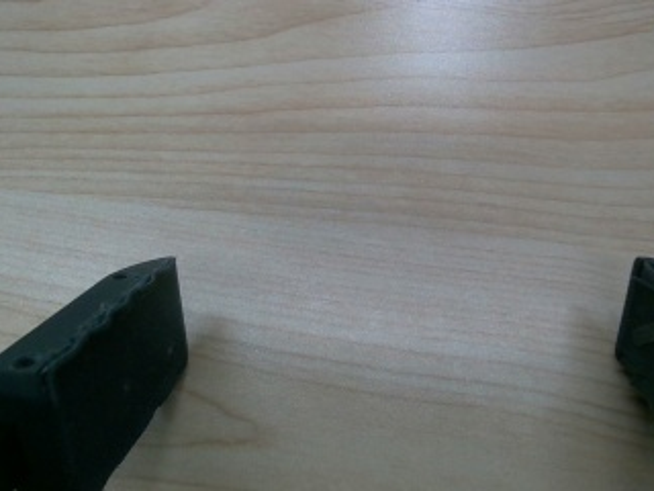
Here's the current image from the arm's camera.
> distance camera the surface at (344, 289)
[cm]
10.4 cm
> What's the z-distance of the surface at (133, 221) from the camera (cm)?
11.6 cm
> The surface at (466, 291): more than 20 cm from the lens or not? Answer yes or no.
no
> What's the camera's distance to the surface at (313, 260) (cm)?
10.7 cm
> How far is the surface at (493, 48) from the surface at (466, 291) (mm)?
83 mm
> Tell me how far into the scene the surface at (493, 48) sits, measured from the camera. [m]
0.136 m
